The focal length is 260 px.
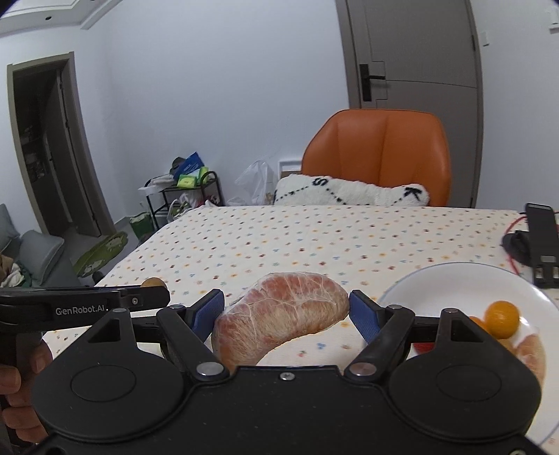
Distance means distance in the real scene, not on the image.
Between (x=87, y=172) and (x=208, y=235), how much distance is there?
251.7 cm

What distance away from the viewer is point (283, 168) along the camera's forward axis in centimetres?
172.8

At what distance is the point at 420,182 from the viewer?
617 mm

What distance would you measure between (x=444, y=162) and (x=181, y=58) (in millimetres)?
1898

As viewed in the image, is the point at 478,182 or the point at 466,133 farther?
the point at 478,182

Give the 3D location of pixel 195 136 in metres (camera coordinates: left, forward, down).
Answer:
(0.710, 1.825, -0.730)

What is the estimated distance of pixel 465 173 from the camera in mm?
1414

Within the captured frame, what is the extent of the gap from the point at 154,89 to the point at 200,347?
2.27 metres

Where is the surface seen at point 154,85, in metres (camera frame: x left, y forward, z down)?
(1.080, 1.673, -1.184)

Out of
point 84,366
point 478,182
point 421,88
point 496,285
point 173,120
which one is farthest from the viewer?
point 173,120

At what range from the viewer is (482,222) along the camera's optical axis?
0.35 meters

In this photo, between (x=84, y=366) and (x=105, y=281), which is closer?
(x=84, y=366)

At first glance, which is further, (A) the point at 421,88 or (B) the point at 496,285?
(A) the point at 421,88

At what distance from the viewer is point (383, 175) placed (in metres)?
0.75

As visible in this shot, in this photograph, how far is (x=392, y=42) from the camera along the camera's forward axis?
1.16 m

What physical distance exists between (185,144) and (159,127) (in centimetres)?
30.6

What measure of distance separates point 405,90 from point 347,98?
36.5cm

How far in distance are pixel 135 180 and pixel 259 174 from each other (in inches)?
57.28

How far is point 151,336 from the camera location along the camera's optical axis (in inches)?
3.18

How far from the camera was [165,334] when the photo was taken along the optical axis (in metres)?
0.07

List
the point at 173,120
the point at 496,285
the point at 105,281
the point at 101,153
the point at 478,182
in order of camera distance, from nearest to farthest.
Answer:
the point at 496,285 → the point at 105,281 → the point at 478,182 → the point at 173,120 → the point at 101,153

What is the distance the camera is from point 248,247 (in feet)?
1.30

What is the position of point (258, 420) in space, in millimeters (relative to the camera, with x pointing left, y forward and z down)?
(6, 41, 36)
